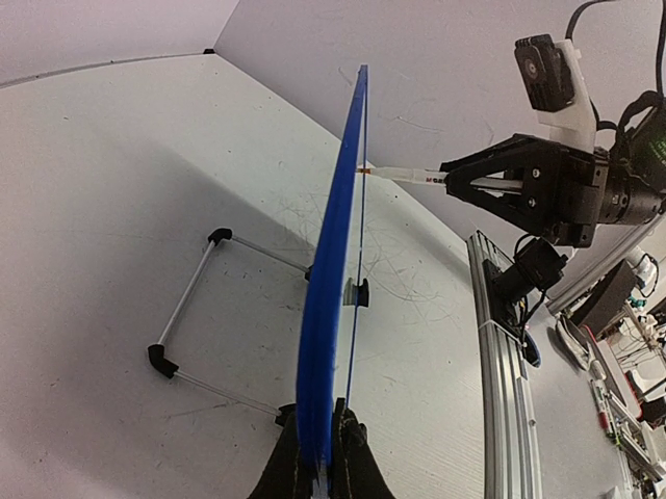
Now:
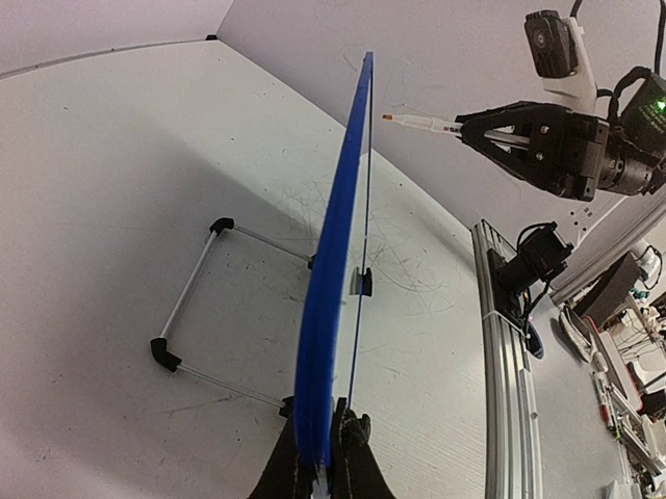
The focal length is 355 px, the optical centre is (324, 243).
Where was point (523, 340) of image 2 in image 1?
[520, 349]
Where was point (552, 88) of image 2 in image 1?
moved
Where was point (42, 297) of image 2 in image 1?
[41, 302]
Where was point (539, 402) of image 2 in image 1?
[537, 410]
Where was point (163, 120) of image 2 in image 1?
[162, 131]
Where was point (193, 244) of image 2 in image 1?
[190, 253]
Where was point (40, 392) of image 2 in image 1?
[37, 395]
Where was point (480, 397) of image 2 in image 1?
[477, 405]
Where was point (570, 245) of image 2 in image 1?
[565, 257]
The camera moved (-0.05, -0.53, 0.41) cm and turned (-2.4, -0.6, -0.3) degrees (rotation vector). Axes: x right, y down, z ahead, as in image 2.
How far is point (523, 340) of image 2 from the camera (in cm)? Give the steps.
Match in image 1: (520, 349)
Lens distortion: too large to triangulate
Depth ≈ 51.5 cm
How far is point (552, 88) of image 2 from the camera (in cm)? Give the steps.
Match in image 1: it moved, so can't triangulate
Depth ≈ 22.3 cm
